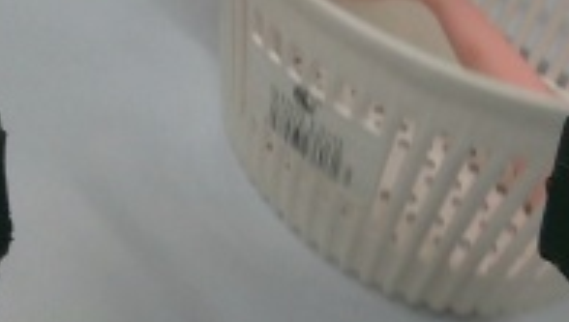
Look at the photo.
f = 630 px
Going by depth from the camera, is the basket at pixel 471,158 the nearer one relative to the surface at 207,195? Answer: Yes.
I want the one farther from the camera, the surface at 329,253 or the small dark sticker at pixel 314,120. Answer: The surface at 329,253.
Depth to the surface at 402,192, please. Answer: 167 mm.
What's the length of the vector from the small dark sticker at pixel 314,120 to the surface at 402,192? Answer: 29 mm.
Range to the surface at 193,308? Answer: 200 mm.
The surface at 463,44 is less than 81 mm from camera, true? Answer: No.
quick q: the surface at 407,143 under 200 mm from the cam? Answer: Yes.
Report the depth value at the surface at 550,158. Answer: 142 mm.
